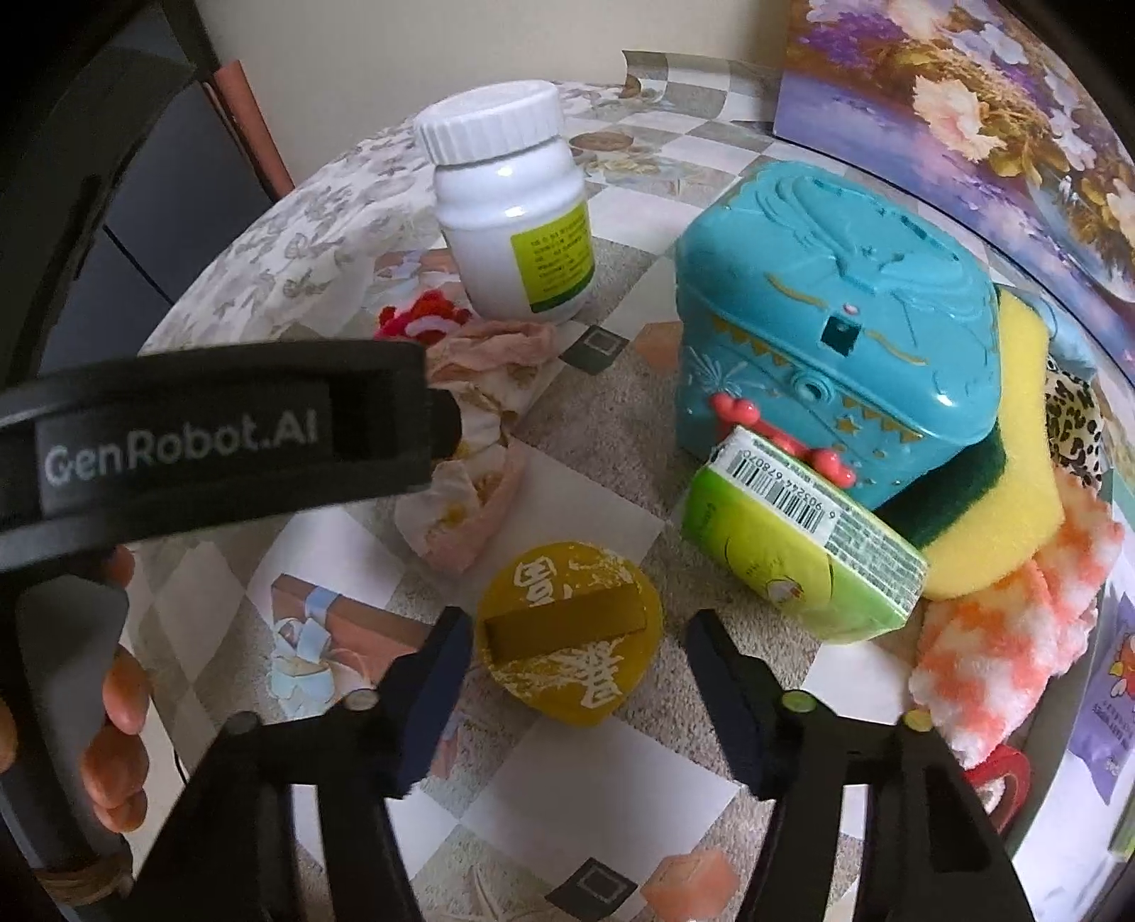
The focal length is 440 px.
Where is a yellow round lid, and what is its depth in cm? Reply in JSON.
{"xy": [568, 632], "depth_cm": 11.3}
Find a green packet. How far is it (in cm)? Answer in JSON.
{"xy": [795, 561], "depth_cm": 9.3}
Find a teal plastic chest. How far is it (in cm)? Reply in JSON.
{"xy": [838, 320], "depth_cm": 6.4}
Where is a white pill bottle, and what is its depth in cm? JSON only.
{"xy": [518, 213], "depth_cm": 12.2}
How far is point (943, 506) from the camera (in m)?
0.08
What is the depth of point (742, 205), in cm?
7.7
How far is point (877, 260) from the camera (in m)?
0.07
